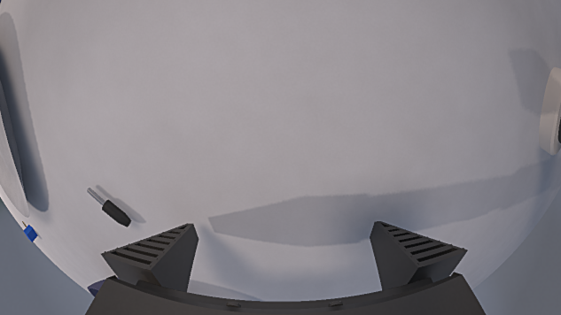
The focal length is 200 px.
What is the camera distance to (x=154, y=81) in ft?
0.24

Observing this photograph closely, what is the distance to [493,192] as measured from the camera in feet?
0.34

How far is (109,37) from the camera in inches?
2.37

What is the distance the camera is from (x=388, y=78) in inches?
2.82

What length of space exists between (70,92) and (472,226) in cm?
32.3

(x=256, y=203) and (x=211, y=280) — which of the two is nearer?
(x=256, y=203)

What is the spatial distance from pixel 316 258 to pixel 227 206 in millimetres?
70

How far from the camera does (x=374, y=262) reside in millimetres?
129

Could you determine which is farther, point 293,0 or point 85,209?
point 85,209

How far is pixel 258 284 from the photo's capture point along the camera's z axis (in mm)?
141

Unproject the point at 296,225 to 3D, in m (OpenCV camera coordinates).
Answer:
(0.009, 0.037, 0.108)

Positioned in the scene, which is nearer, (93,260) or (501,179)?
(501,179)

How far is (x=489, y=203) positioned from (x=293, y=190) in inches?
7.12

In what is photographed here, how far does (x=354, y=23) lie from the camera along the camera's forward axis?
0.06 meters

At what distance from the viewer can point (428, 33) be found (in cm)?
6.1

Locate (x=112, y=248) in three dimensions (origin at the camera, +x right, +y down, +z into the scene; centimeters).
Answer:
(-16.1, 8.7, 13.4)

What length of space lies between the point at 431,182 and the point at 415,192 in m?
0.01
